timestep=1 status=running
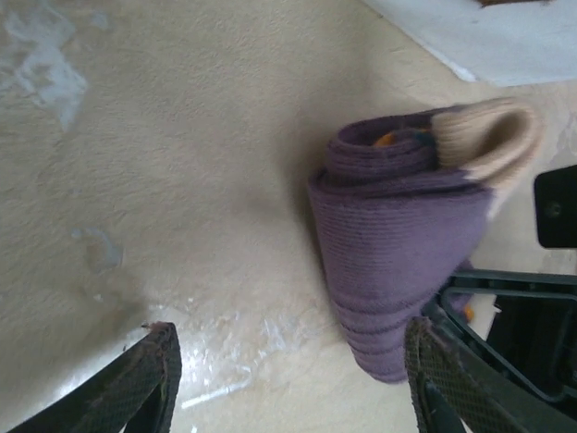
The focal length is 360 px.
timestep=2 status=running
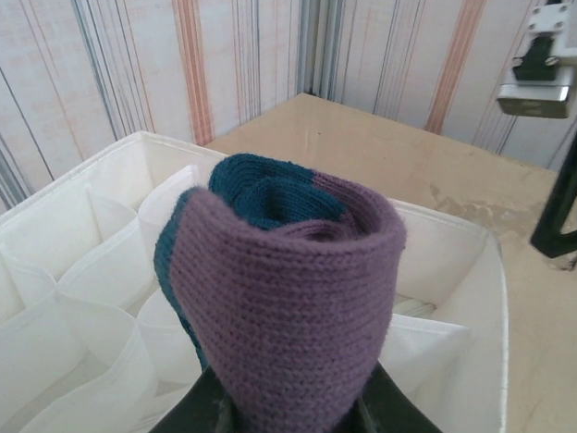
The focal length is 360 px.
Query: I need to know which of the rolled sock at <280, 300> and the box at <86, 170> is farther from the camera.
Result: the box
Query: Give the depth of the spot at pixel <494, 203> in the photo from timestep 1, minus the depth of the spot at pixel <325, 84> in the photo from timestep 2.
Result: -641 millimeters
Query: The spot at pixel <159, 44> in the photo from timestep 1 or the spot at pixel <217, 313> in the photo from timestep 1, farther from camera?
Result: the spot at pixel <217, 313> in the photo from timestep 1
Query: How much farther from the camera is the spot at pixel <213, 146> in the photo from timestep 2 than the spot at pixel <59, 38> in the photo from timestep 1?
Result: 464 millimeters
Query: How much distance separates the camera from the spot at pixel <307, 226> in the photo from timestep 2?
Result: 91 millimeters
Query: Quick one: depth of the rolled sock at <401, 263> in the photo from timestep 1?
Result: 113 millimeters
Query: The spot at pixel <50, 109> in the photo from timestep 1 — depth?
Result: 84 millimeters
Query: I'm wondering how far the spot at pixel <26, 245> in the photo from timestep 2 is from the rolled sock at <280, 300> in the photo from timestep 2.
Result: 289 millimeters
